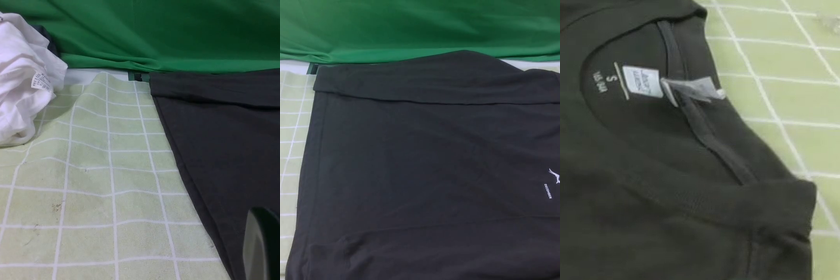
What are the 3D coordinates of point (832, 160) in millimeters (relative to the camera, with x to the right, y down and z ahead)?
(62, 9, 438)

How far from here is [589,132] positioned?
396 mm

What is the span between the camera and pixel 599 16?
48.1cm

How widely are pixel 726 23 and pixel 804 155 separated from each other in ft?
0.413

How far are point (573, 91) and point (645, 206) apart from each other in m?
0.085

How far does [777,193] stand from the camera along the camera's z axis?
1.243 ft

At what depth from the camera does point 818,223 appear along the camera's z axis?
39.4 centimetres

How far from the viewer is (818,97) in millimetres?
483

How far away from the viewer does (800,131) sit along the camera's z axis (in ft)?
1.478

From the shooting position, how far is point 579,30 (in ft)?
1.529

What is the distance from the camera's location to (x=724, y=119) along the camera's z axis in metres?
0.432

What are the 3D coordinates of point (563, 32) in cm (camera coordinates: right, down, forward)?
(-7.2, -5.8, 46.1)

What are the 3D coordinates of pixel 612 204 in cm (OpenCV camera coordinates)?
(-3.6, 2.7, 35.9)

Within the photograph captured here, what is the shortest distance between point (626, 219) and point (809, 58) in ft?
0.671

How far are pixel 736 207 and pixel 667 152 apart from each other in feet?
0.150

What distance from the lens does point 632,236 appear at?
348mm
